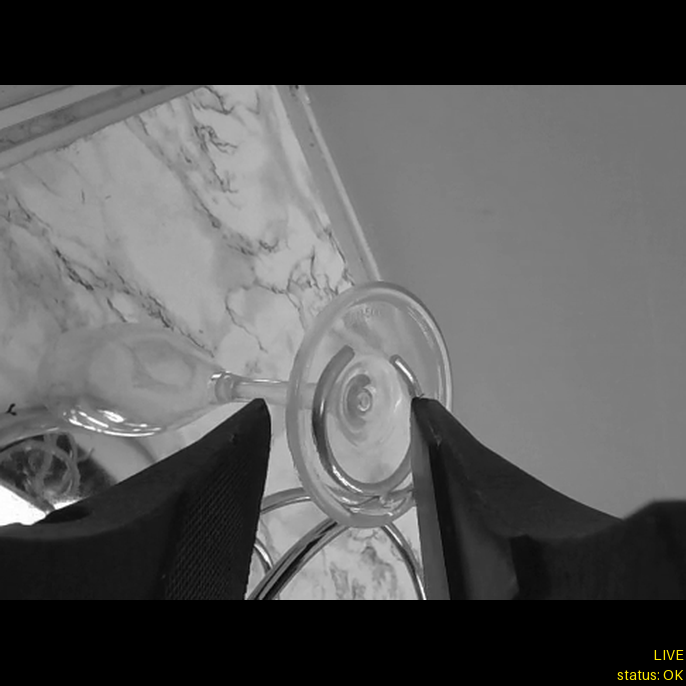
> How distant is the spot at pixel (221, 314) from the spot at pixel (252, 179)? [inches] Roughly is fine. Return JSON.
{"answer_in": 4}
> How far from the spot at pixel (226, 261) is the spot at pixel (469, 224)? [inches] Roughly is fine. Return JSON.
{"answer_in": 8}
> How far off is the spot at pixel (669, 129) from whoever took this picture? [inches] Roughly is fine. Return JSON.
{"answer_in": 13}
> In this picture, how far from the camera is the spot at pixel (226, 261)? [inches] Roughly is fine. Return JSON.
{"answer_in": 16}
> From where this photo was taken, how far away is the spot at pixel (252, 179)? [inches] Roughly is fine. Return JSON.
{"answer_in": 16}
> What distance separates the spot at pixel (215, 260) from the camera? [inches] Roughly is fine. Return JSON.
{"answer_in": 16}
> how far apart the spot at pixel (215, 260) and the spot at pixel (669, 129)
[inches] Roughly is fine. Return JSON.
{"answer_in": 12}
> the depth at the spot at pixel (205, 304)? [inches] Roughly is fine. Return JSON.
{"answer_in": 15}
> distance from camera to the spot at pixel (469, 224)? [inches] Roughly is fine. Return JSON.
{"answer_in": 18}
